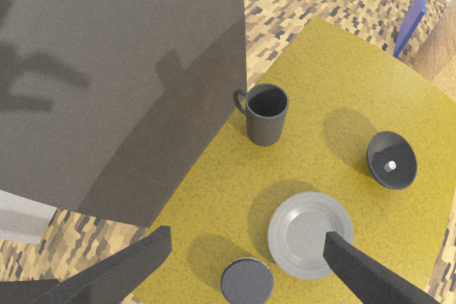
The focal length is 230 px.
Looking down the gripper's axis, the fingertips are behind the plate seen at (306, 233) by 9 inches.
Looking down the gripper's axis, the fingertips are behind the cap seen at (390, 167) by 10 inches.
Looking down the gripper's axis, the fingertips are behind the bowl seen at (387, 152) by 11 inches.
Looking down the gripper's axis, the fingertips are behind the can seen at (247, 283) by 6 inches.
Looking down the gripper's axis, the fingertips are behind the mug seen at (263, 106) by 11 inches.
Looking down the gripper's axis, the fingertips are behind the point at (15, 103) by 4 inches.
